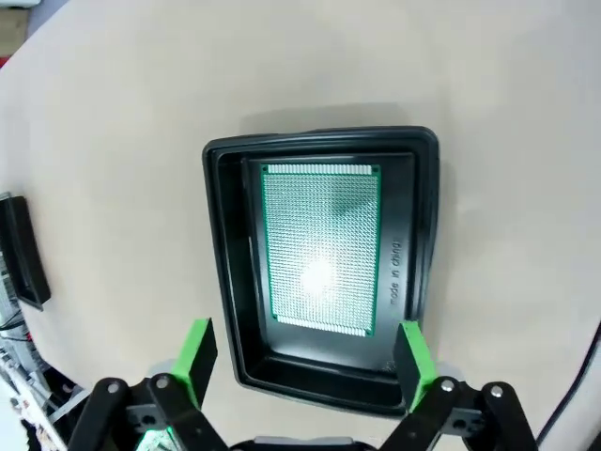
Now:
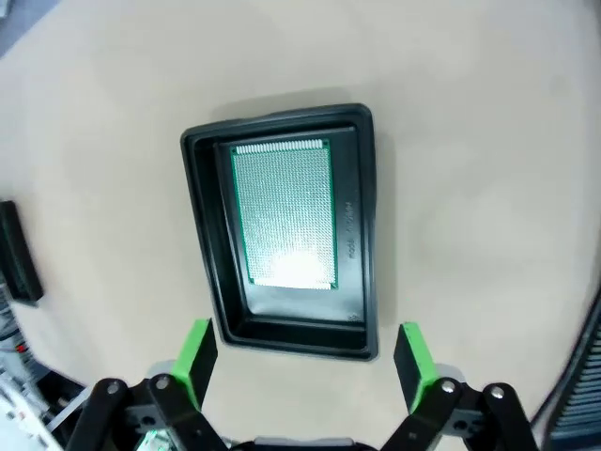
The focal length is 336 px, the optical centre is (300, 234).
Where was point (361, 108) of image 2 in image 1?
[425, 133]
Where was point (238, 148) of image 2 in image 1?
[271, 167]
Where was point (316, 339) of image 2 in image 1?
[343, 389]
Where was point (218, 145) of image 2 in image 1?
[247, 161]
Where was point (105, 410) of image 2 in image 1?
on the gripper
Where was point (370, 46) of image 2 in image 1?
[435, 57]
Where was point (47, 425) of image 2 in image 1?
[49, 416]
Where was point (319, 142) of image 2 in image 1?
[368, 168]
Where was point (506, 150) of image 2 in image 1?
[578, 194]
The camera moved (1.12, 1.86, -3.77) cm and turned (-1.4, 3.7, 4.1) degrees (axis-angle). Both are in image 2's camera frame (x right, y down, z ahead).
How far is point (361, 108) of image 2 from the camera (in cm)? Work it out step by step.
Match in image 1: (425, 133)
Lens distortion: too large to triangulate
Depth by eye ~ 19.3 cm
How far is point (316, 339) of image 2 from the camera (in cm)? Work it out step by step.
Match in image 1: (343, 389)
Lens distortion: too large to triangulate
Depth by eye ~ 27.3 cm
